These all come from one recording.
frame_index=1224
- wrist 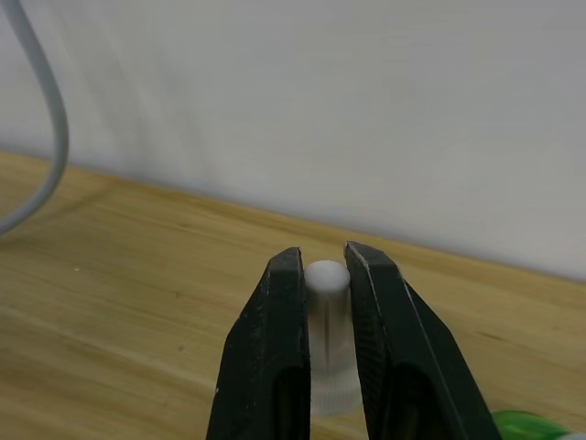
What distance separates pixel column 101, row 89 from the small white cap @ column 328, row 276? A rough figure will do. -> ~19cm
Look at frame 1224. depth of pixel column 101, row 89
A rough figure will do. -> ~20cm
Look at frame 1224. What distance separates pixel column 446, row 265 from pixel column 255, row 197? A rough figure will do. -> ~12cm
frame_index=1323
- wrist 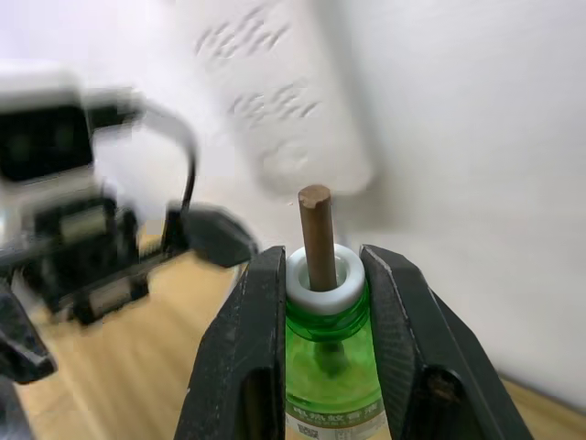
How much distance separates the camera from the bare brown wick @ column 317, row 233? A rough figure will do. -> ~8cm
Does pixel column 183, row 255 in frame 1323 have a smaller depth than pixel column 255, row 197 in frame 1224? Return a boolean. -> True
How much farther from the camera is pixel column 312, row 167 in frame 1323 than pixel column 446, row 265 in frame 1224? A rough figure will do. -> 6cm
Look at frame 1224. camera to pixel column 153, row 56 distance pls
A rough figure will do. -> ~18cm
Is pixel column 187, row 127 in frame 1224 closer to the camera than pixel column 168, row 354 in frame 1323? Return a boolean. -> True
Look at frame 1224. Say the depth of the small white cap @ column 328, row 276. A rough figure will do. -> ~9cm
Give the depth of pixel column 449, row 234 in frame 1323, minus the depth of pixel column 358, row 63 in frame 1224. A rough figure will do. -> 9cm
